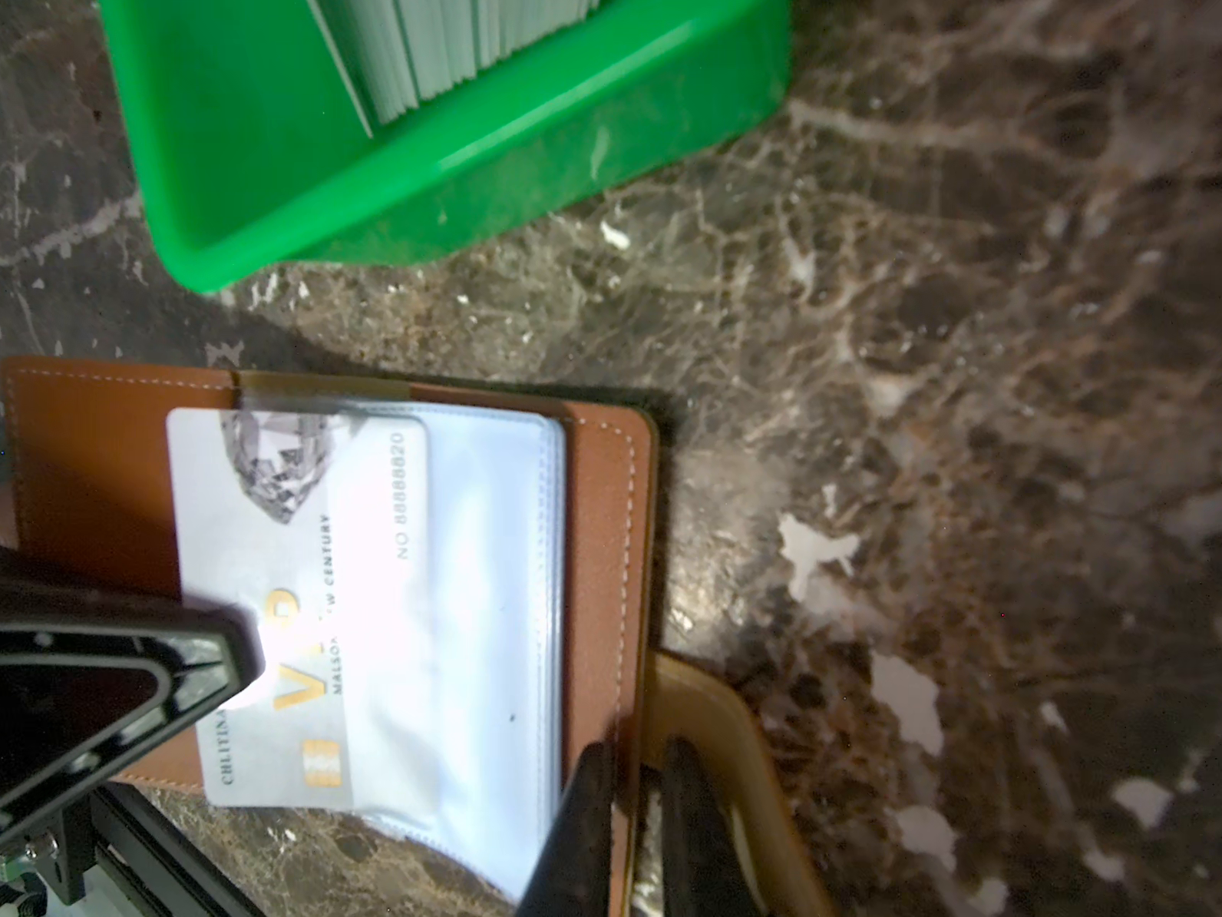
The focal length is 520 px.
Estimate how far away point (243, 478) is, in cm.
10.7
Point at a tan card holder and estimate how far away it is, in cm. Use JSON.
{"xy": [87, 412], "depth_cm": 11.6}
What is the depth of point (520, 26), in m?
0.082
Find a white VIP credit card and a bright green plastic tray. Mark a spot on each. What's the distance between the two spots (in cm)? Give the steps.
White VIP credit card: pixel (297, 492), depth ~ 10.7 cm
Bright green plastic tray: pixel (266, 179), depth ~ 8.5 cm
Offset in the image plane ~ 5.0 cm
Depth offset = 10.7 - 8.5 = 2.2 cm
Straight-line distance = sqrt(offset in the image plane**2 + depth offset**2) = sqrt(5.0**2 + 2.2**2) = 5.5 cm
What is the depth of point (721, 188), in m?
0.079
